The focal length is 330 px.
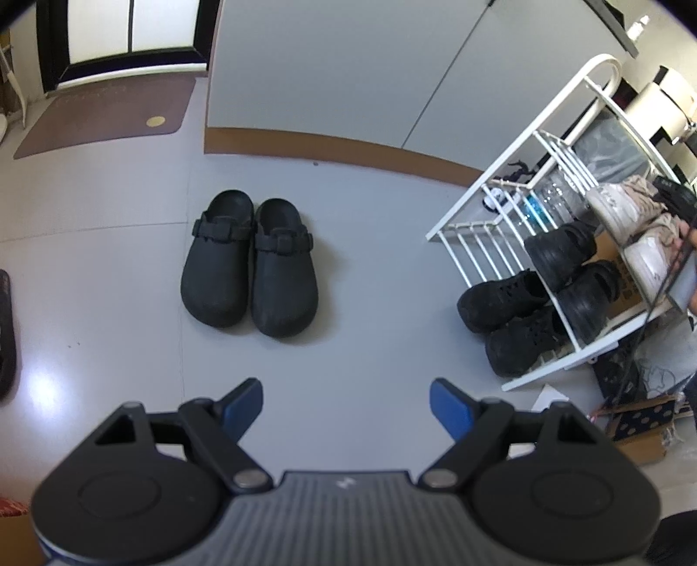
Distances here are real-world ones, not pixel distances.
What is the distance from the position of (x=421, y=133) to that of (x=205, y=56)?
0.803 meters

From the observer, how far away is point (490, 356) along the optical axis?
0.577 m

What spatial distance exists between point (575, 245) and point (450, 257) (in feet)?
1.089

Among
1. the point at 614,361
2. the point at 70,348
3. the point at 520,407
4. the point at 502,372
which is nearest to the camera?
the point at 70,348

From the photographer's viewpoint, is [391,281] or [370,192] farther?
[370,192]

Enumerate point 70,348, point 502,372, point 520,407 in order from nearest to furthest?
point 70,348, point 502,372, point 520,407

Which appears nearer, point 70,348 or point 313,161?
point 70,348

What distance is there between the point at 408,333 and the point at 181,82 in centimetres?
106.6

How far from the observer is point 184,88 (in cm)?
77.1

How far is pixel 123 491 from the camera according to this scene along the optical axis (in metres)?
0.047

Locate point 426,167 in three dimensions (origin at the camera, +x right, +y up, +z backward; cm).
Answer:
(23.5, 40.4, -85.4)

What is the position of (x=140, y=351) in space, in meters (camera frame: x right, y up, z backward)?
(-0.337, -0.074, -0.448)

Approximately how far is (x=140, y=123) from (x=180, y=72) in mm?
355

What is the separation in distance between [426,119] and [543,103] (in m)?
0.360

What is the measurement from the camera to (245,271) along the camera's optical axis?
1.693ft

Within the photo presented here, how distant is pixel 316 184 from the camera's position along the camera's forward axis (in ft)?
2.410

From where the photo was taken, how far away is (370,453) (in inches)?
19.79

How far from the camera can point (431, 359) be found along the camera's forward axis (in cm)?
62.4

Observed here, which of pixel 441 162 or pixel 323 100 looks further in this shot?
pixel 441 162

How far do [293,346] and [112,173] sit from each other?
60.4cm

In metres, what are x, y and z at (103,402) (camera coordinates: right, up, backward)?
(-0.387, -0.152, -0.390)

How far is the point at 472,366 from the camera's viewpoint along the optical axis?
2.128 ft

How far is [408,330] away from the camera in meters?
0.635
